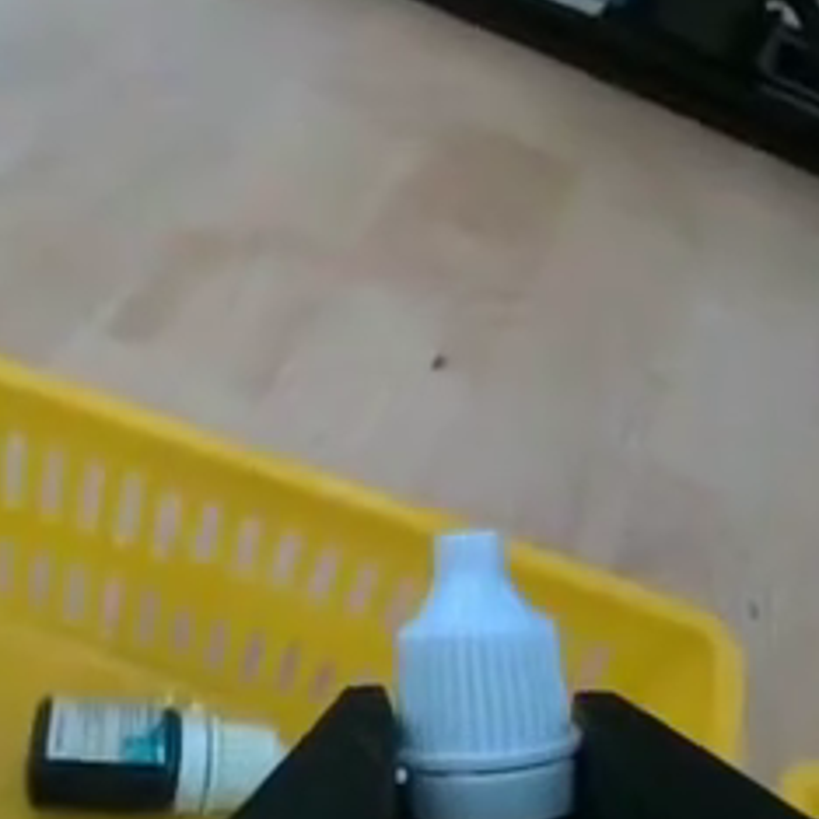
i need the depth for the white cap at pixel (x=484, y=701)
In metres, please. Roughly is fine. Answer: About 0.09 metres
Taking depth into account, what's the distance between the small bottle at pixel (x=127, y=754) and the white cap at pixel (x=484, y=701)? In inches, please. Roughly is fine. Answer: About 4 inches
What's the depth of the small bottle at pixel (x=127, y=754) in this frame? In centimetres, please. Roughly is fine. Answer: About 19 centimetres
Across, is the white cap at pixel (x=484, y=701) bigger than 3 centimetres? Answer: No
